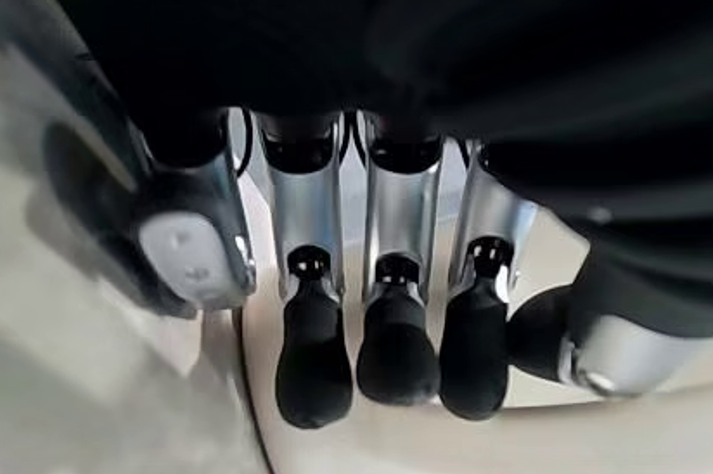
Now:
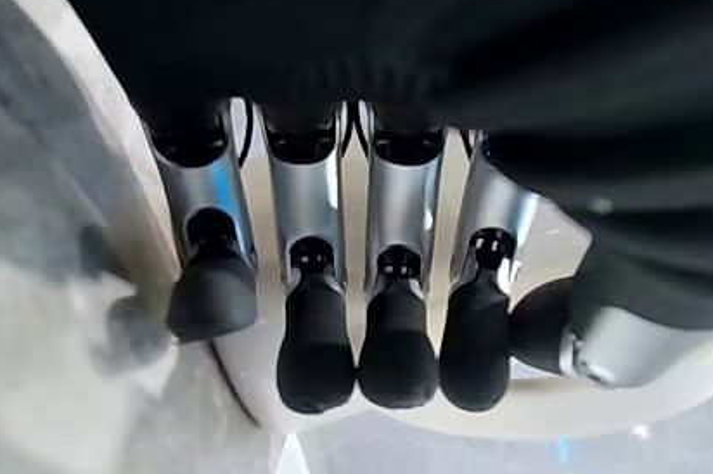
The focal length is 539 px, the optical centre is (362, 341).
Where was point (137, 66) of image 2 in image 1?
on the gripper
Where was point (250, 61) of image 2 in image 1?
on the gripper
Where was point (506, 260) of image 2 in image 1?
on the gripper
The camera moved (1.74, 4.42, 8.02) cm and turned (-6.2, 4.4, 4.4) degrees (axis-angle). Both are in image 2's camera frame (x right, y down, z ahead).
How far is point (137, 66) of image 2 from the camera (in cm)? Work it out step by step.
Match in image 1: it moves with the camera, so can't triangulate
Depth by eye: about 7.6 cm
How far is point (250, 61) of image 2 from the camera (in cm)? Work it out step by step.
Match in image 1: it moves with the camera, so can't triangulate
Depth by eye: about 7.1 cm
